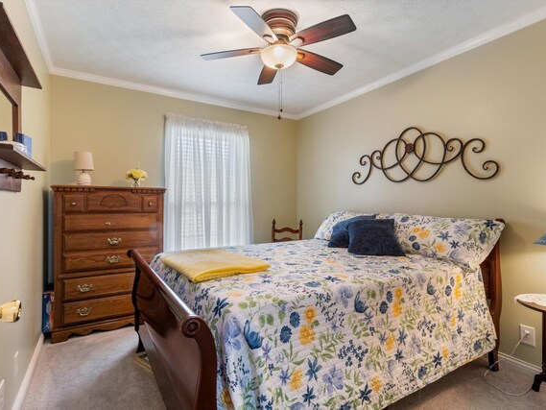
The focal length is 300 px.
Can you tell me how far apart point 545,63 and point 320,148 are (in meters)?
2.46

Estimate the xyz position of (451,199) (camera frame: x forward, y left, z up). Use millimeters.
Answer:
(2666, -1603, 52)

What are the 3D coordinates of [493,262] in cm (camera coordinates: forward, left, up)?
(227, -169, -44)

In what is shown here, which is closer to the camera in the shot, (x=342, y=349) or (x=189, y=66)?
(x=342, y=349)

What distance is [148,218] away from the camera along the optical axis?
303 cm

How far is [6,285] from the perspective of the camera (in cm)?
157

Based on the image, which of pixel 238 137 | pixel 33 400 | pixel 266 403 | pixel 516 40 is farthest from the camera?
pixel 238 137

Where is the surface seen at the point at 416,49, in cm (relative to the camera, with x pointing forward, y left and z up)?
(264, -128, 138)

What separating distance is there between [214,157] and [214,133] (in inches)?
12.5

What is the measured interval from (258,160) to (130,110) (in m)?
1.75

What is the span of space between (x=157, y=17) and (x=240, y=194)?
2302 mm

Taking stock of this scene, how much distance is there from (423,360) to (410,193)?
5.55ft

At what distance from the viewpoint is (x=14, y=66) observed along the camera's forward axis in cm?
151

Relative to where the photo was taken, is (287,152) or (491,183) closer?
(491,183)

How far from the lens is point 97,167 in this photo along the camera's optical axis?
325 centimetres

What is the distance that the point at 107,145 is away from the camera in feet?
10.8

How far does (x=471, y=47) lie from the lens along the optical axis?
2.52m

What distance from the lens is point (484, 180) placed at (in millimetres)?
2440

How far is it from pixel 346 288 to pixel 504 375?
63.6 inches

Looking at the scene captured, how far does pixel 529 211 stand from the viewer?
7.14ft

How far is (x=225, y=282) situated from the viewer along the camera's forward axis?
1601 millimetres

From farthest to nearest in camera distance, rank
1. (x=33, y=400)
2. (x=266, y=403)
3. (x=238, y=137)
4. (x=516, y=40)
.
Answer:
1. (x=238, y=137)
2. (x=516, y=40)
3. (x=33, y=400)
4. (x=266, y=403)
